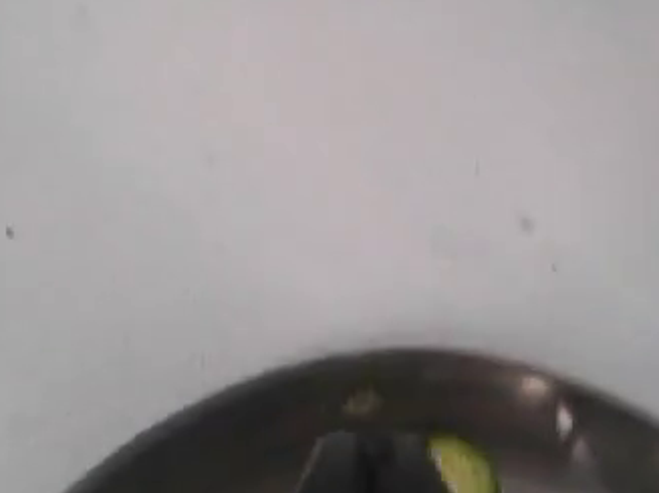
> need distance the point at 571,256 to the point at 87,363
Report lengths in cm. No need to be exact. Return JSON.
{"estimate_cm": 15}
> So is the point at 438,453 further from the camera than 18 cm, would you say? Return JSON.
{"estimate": true}
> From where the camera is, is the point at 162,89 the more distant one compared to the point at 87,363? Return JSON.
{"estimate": true}
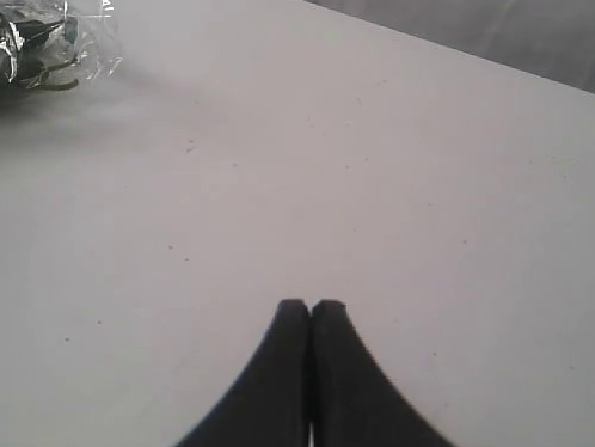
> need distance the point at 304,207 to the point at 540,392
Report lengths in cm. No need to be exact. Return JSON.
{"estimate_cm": 20}
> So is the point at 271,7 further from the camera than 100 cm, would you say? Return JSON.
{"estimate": false}
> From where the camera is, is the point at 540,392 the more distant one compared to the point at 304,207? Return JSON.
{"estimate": false}
